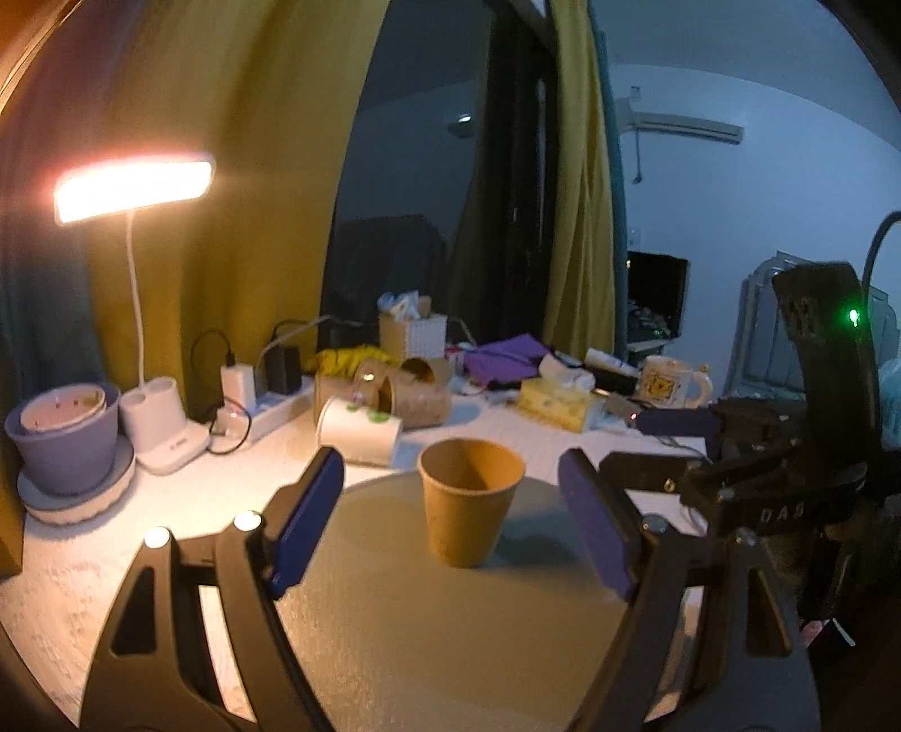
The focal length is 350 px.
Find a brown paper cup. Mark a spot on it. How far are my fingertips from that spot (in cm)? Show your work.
Where the fingertips would meet: pixel (447, 455), depth: about 13.1 cm
Brown paper cup: pixel (423, 405), depth: about 43.4 cm
Forward = object depth - fingertip depth = 43.4 - 13.1 = 30.3 cm
Right of the fingertips: about -3.1 cm
Down from the fingertips: about 1.6 cm
Total distance = sqrt(forward^2 + right^2 + down^2) = sqrt(30.3^2 + (-3.1)^2 + 1.6^2) = 30.5 cm
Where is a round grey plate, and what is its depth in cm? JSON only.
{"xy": [398, 639], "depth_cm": 16.1}
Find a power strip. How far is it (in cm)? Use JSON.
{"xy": [273, 410], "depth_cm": 41.1}
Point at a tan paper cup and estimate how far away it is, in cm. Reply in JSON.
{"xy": [471, 478], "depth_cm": 26.5}
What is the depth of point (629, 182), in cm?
174.5
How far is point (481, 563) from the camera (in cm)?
23.1
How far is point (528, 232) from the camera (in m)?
1.16
